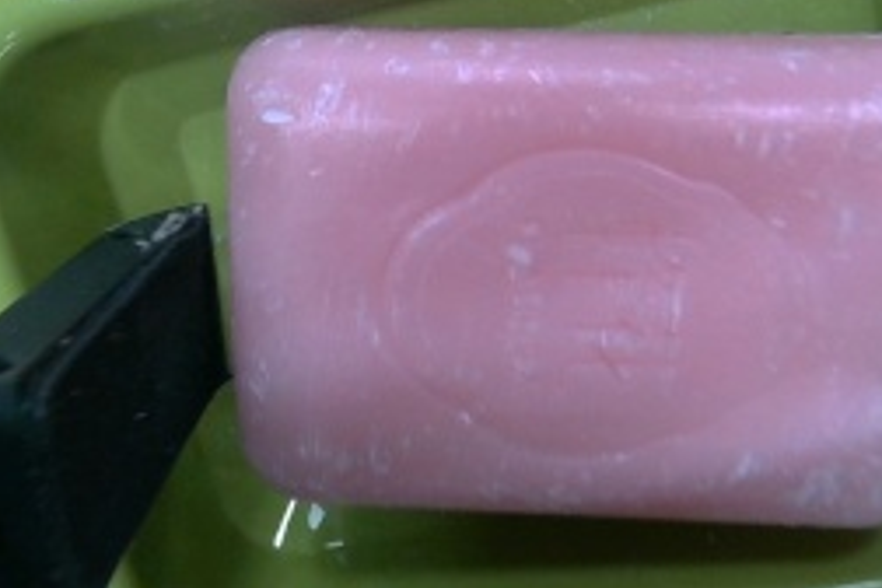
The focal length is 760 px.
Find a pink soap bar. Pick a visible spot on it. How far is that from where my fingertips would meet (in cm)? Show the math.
Where the fingertips would meet: at (552, 271), depth ≈ 11.2 cm
Pink soap bar: at (603, 246), depth ≈ 6.9 cm
Ahead = object depth - fingertip depth = 6.9 - 11.2 = -4.3 cm
Right of the fingertips ≈ 0.1 cm
Down from the fingertips ≈ -0.5 cm
Distance = √(ahead² + right² + down²) = √((-4.3)² + 0.1² + (-0.5)²) = 4.3 cm
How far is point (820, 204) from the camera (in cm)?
6.7
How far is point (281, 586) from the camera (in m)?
0.10
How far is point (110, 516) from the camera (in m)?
0.07
